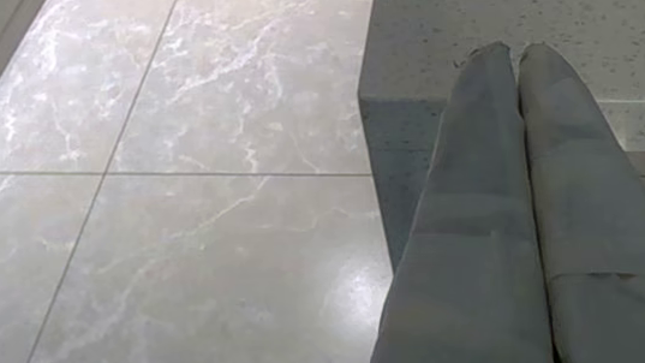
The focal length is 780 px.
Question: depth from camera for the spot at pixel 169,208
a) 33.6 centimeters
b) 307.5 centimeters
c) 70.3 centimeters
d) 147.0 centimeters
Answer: d

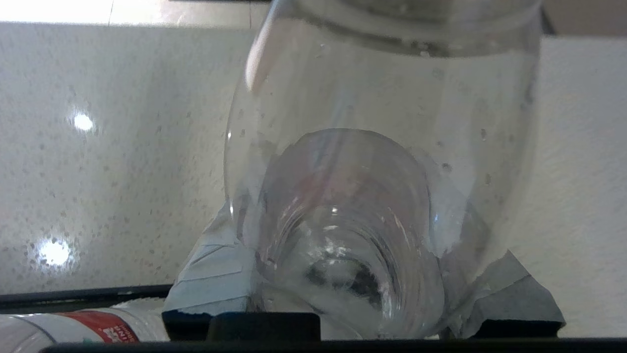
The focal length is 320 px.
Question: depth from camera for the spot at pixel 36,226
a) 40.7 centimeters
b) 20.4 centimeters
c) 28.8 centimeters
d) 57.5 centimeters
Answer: b

